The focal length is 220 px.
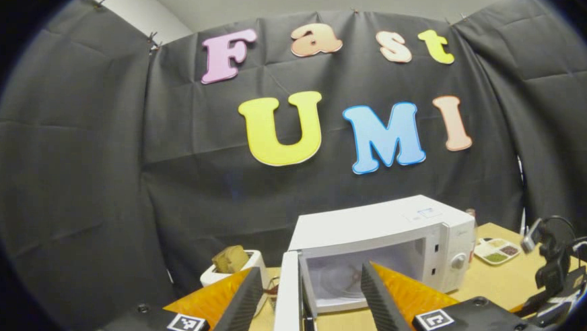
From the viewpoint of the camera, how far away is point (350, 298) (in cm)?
45.7

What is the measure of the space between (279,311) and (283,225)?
605mm

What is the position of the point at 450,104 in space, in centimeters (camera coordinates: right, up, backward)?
(79.4, 36.8, -84.9)

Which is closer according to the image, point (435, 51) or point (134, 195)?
point (134, 195)

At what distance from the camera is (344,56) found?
903 millimetres

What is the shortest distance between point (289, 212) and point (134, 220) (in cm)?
64.3

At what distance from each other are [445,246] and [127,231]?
3.359 ft

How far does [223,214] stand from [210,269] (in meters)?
0.33

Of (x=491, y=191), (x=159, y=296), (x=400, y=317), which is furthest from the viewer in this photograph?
(x=491, y=191)

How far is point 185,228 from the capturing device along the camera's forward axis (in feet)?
2.61

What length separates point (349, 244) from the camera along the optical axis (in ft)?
1.31

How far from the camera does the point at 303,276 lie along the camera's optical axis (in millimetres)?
392

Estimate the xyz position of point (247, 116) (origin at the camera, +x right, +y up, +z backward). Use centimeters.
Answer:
(-19.5, 23.4, -87.0)

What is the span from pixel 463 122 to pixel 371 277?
1.15 metres

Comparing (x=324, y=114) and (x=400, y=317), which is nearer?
(x=400, y=317)

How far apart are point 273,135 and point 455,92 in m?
1.00

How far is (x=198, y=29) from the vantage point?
1.93 metres

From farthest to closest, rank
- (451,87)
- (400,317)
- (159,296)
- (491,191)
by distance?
(451,87), (491,191), (159,296), (400,317)

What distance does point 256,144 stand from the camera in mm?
853

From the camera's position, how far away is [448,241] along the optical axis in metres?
0.36

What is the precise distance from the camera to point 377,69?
0.89 m

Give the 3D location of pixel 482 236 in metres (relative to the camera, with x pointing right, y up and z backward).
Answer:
(0.778, -0.331, -0.581)
